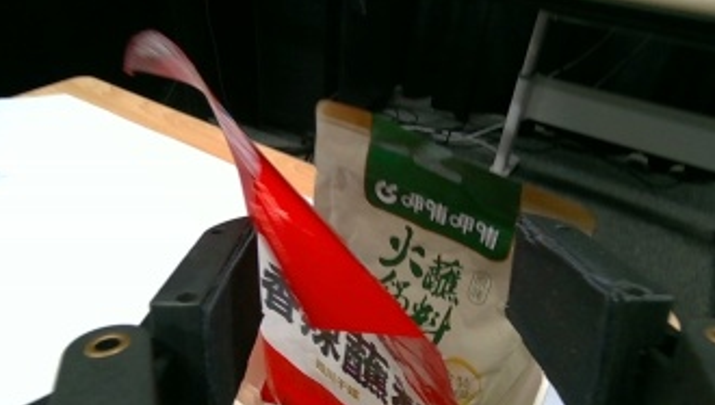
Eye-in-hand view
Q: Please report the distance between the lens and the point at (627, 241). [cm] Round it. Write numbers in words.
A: One hundred fifty-three centimetres.
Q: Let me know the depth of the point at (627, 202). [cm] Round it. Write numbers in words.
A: One hundred seventy-one centimetres.
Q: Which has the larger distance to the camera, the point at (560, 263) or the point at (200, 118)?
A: The point at (200, 118).
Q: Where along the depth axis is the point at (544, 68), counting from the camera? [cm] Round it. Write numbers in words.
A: One hundred seventy-five centimetres.
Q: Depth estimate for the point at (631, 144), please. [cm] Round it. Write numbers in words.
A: One hundred fifty-three centimetres.
